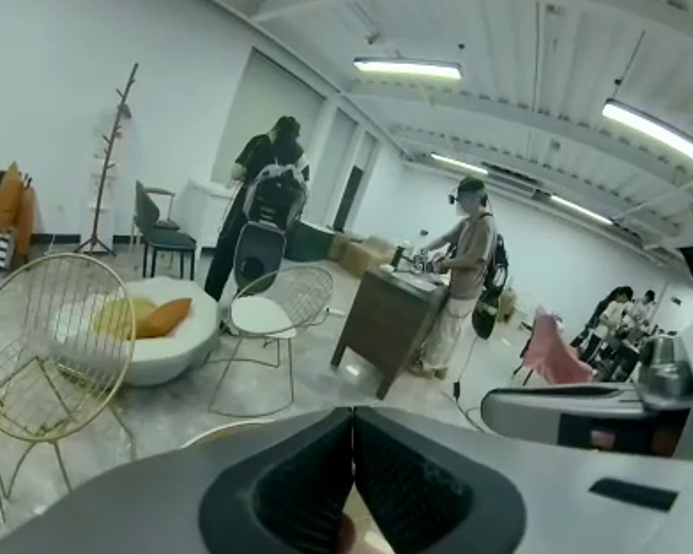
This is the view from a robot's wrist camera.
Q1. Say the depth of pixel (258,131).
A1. 3.176 metres

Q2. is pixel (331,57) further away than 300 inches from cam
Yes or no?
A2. no

